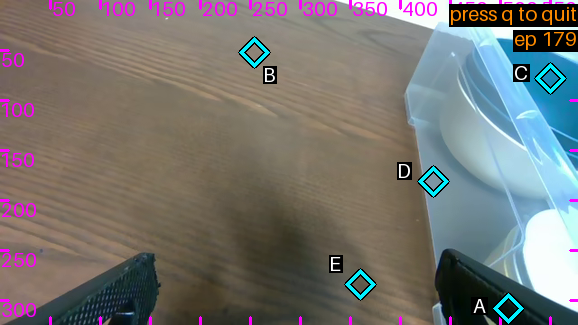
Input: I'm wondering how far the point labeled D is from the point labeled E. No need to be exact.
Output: ~143 millimetres
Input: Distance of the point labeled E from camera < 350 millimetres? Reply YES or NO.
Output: YES
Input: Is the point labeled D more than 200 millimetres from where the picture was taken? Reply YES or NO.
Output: YES
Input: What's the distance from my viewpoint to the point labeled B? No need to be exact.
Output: ~377 millimetres
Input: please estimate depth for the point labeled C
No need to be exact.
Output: ~319 millimetres
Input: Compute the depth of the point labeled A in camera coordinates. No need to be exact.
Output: ~62 millimetres
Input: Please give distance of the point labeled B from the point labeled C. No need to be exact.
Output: ~341 millimetres
